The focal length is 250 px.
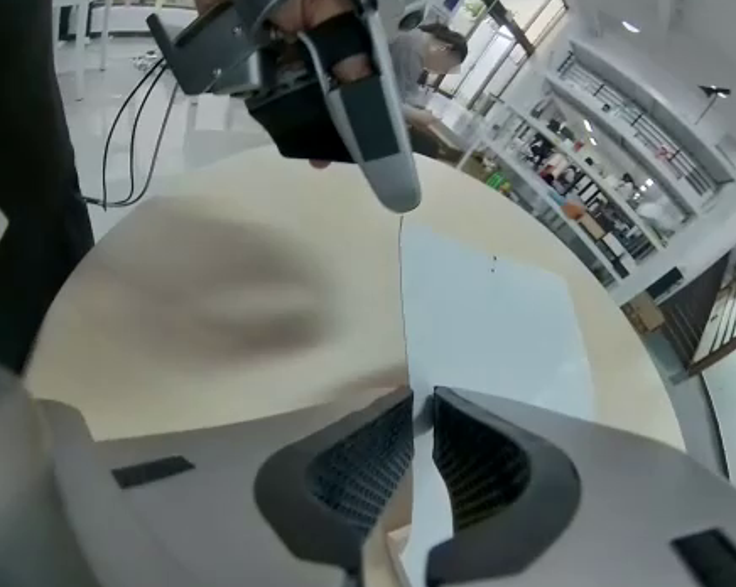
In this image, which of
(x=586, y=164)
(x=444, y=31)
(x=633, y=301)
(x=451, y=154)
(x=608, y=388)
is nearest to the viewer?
(x=608, y=388)

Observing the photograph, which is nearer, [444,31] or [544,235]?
[544,235]

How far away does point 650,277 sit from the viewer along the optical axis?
1414 millimetres

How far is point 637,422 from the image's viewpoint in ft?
0.808

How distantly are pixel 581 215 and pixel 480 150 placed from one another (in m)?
1.257

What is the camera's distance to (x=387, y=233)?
273mm

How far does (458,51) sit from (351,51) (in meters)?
1.392

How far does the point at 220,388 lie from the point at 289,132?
15.6cm

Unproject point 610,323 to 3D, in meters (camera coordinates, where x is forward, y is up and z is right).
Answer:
(0.408, -0.082, 0.526)

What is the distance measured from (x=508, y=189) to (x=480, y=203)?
2.324 m

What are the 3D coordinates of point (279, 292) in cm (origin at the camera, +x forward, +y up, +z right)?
(18.9, 0.0, -6.5)

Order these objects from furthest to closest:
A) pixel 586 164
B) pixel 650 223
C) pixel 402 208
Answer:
pixel 586 164 > pixel 650 223 > pixel 402 208

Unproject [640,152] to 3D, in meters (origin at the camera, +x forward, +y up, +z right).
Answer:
(1.088, 1.082, 2.075)

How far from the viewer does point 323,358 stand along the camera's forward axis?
17.3cm

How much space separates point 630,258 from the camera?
1.356m

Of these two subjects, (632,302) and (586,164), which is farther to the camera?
(632,302)

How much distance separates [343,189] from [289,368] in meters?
0.211

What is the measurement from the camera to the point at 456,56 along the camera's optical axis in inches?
35.29

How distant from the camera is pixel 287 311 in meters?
0.184

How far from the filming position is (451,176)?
469 mm

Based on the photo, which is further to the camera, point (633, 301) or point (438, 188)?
point (633, 301)

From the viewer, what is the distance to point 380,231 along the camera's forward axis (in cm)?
27.0

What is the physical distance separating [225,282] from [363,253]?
4.75 inches
